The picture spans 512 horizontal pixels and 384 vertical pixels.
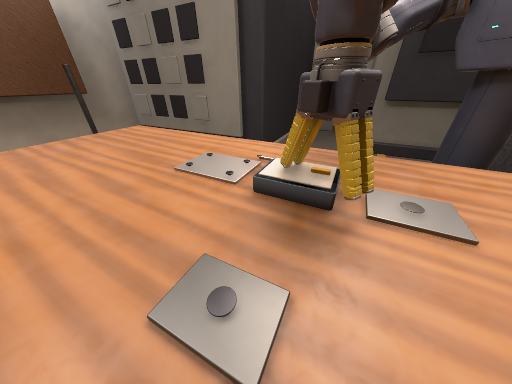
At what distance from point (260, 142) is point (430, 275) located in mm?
565

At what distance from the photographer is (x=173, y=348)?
15.0 cm

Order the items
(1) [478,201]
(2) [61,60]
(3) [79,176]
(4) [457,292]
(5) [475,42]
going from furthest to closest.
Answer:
(2) [61,60] > (5) [475,42] > (3) [79,176] > (1) [478,201] > (4) [457,292]

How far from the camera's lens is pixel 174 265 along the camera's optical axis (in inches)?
8.61

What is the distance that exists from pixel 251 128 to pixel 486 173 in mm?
2464

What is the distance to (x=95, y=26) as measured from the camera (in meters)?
3.10

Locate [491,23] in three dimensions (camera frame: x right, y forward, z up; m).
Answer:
(0.644, 0.502, 0.460)

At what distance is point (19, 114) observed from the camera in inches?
102.52

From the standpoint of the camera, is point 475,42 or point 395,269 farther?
point 475,42

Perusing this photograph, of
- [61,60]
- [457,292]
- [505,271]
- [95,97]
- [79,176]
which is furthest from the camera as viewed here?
[95,97]

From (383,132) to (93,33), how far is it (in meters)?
5.10

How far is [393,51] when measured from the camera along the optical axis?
98.34 inches

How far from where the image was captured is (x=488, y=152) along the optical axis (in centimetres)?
60.1

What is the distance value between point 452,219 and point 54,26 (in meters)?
4.47

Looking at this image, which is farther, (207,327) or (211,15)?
(211,15)

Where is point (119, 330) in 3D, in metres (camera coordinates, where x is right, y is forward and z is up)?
(-0.120, 0.161, -0.122)

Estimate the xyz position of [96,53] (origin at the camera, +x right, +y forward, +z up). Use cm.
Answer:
(-277.3, 319.3, 240.8)

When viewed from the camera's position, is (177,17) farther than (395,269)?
Yes

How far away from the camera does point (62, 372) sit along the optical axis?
138mm

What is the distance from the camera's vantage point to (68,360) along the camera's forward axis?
5.67 inches

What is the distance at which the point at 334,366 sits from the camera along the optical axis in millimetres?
140

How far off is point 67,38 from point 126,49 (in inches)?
36.66

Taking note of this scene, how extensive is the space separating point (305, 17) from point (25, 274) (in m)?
4.32
